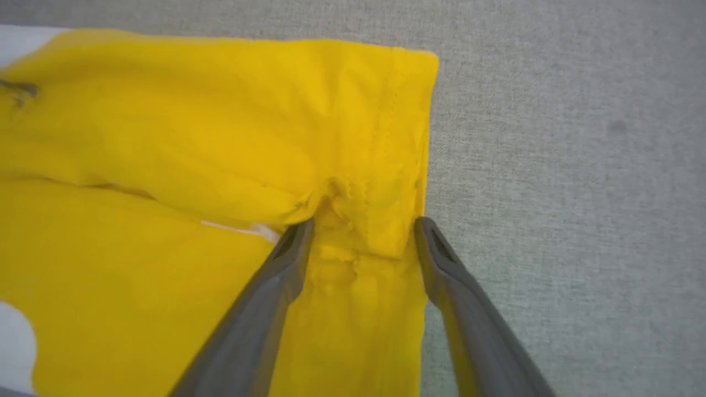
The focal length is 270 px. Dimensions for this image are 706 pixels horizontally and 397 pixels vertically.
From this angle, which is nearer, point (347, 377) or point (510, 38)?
point (347, 377)

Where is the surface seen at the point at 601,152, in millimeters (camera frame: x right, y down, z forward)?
(103, -19, 110)

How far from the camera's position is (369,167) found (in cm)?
9.7

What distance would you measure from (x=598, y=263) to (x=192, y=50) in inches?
6.78

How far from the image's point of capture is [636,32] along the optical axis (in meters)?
0.121

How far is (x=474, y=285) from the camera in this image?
74mm

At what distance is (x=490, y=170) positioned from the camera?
108 mm

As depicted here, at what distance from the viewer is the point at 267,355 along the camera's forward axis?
0.210ft

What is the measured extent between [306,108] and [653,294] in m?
0.153

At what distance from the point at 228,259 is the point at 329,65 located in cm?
8.0

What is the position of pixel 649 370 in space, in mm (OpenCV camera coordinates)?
(116, 68, 99)

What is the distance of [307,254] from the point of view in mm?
92

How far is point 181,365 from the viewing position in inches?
3.82

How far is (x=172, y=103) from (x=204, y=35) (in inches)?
1.60

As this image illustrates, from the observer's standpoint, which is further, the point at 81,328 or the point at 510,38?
the point at 510,38

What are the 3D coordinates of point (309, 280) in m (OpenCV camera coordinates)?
(-0.016, 0.030, 0.098)

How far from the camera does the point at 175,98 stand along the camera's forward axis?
3.94 inches

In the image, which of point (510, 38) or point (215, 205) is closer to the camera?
point (215, 205)

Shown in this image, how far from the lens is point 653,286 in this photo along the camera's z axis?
103mm

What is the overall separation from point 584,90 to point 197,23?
0.566 feet

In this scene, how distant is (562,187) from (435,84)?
66mm
